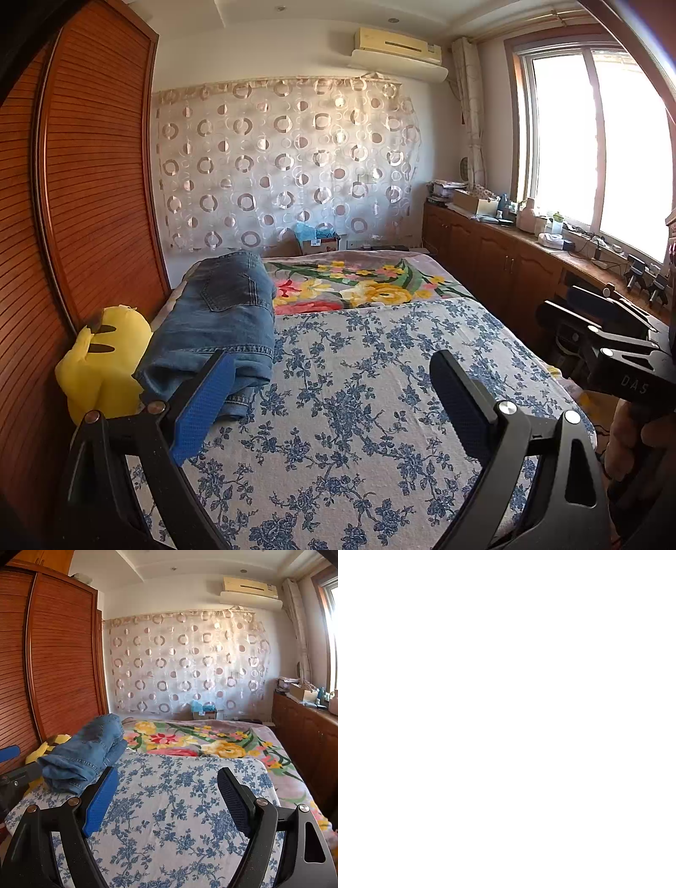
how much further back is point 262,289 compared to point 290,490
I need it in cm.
about 16.2 centimeters
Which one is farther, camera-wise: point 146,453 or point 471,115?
point 471,115
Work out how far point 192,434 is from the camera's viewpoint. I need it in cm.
about 7.3 centimeters
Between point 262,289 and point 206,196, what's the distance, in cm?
about 180.9 centimeters
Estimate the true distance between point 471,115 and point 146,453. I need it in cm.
about 252.4 centimeters
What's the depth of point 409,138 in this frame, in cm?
about 190.0 centimeters
